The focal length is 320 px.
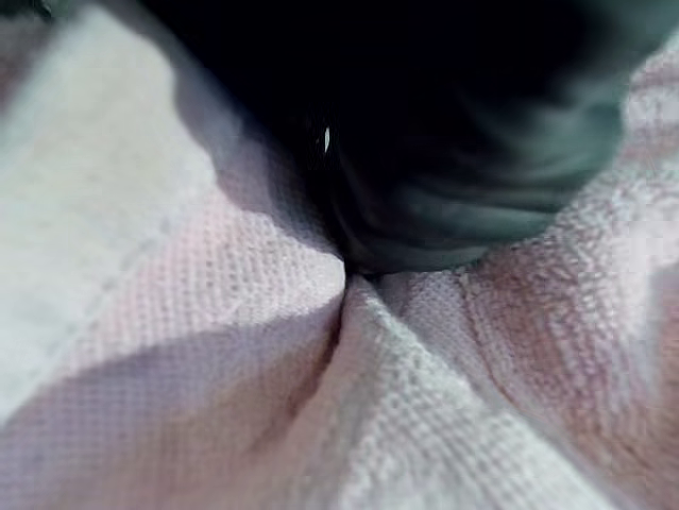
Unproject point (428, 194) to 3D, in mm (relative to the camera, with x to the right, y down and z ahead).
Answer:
(19, -13, 68)

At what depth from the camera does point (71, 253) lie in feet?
0.225

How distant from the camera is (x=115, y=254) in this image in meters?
0.073

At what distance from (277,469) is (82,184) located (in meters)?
0.072

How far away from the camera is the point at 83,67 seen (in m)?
0.065

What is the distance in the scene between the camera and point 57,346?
69 mm

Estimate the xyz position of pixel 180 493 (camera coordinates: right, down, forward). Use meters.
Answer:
(-0.034, 0.050, 0.066)

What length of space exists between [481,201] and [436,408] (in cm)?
4.6

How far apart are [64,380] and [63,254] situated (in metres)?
0.027

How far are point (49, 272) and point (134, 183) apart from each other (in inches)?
0.97

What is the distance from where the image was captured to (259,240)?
68 mm

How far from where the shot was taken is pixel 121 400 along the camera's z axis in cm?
7.0

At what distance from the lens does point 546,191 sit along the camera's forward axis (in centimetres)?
6.7

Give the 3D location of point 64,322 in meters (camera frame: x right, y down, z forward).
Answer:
(-0.059, 0.015, 0.069)

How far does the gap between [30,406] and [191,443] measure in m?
0.034

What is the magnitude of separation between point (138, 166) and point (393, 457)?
8.2 centimetres

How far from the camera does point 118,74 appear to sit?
6.9 centimetres

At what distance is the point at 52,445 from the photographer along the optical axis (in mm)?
66
